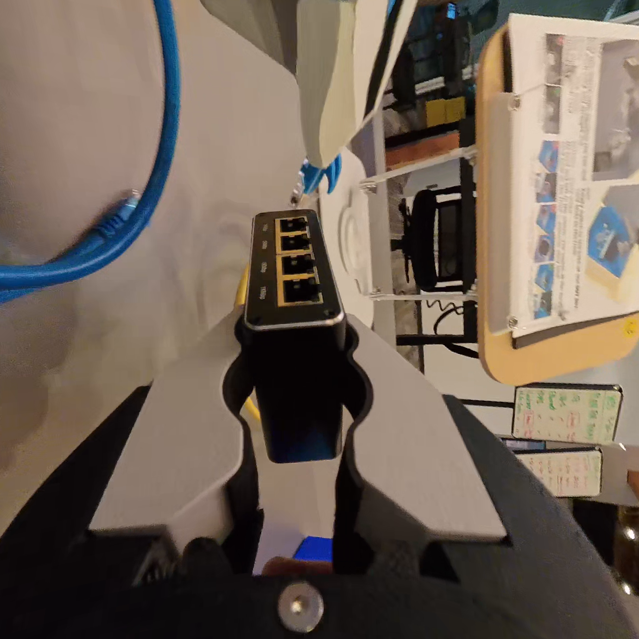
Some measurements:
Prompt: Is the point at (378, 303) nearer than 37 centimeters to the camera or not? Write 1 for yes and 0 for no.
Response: 0

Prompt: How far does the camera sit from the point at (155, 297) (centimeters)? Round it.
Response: 20

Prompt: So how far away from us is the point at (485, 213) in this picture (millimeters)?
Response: 372

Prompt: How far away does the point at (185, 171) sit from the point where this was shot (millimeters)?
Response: 223

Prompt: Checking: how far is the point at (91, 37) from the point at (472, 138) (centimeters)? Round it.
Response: 169

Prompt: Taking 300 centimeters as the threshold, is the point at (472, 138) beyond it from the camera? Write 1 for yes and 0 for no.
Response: 0

